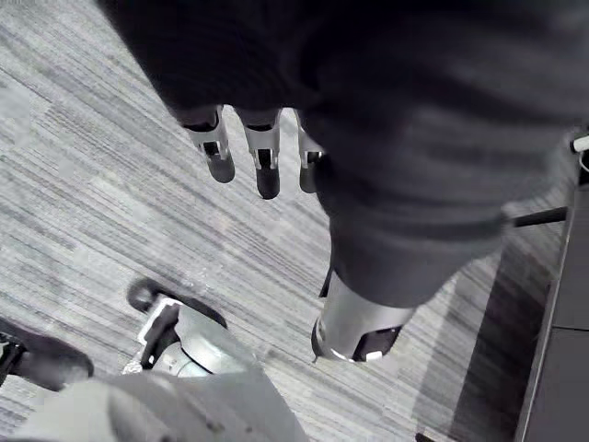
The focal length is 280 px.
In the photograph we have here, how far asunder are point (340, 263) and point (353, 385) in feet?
2.394

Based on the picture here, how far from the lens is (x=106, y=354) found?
0.516 meters

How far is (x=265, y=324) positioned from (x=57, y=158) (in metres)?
0.514

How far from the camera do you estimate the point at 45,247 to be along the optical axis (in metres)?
0.497

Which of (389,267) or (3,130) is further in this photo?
(3,130)

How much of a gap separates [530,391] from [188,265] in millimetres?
752

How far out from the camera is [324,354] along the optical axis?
10.6 cm

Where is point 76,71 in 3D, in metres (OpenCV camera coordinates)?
(-0.432, -0.305, 0.531)

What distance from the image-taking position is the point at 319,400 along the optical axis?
0.657 metres

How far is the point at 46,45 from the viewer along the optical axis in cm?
51.5

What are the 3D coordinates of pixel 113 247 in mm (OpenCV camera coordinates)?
(-359, 32, 532)

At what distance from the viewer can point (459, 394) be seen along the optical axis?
82.0 cm

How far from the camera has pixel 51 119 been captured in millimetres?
512

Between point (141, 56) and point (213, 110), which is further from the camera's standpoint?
point (213, 110)

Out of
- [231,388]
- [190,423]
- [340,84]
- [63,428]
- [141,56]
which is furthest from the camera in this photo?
[231,388]

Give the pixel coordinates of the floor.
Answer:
(84,203)

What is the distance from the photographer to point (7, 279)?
0.475m

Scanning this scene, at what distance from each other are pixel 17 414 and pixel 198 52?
0.708 m
